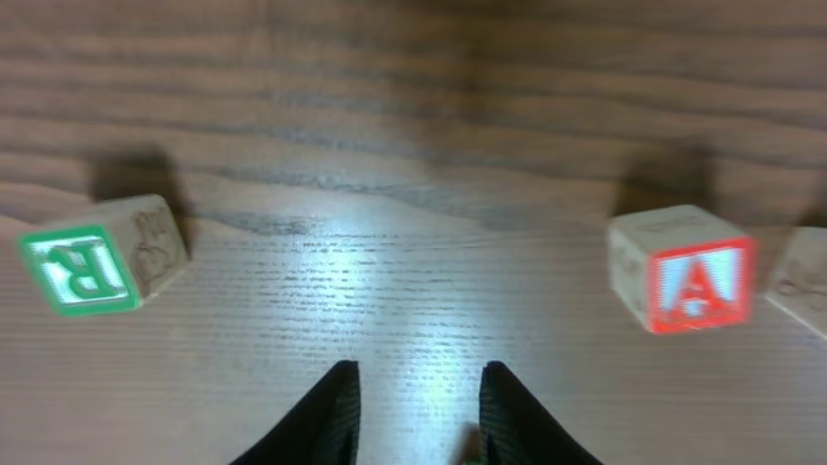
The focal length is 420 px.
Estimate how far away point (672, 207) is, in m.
0.149
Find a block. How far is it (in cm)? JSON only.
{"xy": [681, 256], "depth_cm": 12.4}
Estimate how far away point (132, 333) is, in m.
0.176
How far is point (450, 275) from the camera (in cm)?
16.1
